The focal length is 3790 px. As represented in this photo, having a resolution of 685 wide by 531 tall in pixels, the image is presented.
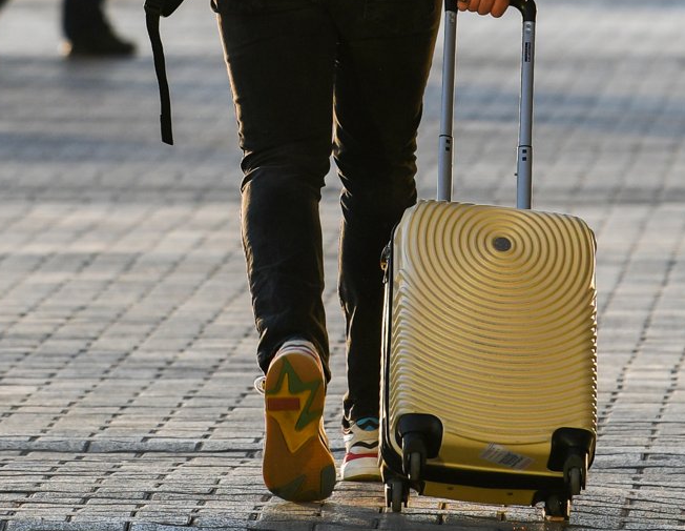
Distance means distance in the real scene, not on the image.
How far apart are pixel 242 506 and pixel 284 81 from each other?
3.02ft

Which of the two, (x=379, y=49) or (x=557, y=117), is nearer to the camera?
(x=379, y=49)

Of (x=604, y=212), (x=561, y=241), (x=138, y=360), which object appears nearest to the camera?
(x=561, y=241)

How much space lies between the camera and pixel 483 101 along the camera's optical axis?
2280cm

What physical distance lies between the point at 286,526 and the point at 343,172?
3.67 ft

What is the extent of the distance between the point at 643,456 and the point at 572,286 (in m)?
1.50

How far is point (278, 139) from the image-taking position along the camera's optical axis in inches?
322

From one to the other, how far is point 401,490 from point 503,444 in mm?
393

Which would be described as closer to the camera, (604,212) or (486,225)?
(486,225)

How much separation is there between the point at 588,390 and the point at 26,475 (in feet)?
5.42

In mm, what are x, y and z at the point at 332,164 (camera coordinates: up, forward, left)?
(505, 18986, 50)

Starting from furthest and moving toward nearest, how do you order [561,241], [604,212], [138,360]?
[604,212], [138,360], [561,241]

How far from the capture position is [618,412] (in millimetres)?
10108

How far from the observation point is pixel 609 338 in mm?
12006

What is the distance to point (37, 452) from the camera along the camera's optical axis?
30.4 feet

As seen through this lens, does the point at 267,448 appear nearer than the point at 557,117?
Yes

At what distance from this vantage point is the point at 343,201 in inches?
345

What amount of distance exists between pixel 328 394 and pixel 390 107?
2.24 m

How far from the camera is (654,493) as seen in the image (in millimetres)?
8450

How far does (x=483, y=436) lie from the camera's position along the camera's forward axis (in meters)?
7.55

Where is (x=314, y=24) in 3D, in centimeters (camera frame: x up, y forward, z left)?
(51, 811, 6)

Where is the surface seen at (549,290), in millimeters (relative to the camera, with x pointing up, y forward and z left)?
(-51, 7712, -422)

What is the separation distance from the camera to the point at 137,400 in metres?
10.4
